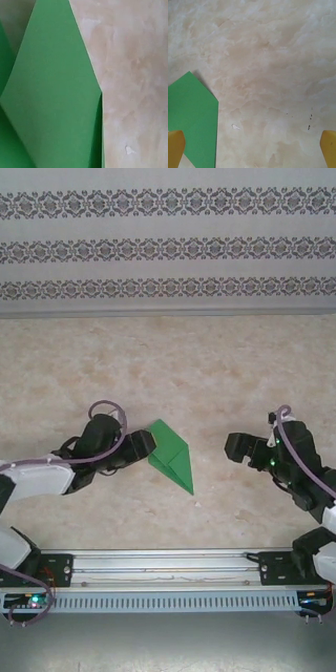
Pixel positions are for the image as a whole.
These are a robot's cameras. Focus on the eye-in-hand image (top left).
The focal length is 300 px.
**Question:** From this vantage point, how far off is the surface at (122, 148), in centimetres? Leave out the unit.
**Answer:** 23.7

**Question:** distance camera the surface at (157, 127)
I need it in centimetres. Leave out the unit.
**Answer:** 28.3

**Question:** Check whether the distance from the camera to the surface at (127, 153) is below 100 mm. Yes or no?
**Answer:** No.

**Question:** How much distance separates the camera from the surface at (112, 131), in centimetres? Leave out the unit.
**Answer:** 22.6

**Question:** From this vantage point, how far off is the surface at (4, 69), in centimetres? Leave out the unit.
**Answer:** 14.7

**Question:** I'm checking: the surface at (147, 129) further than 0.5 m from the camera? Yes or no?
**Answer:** No.

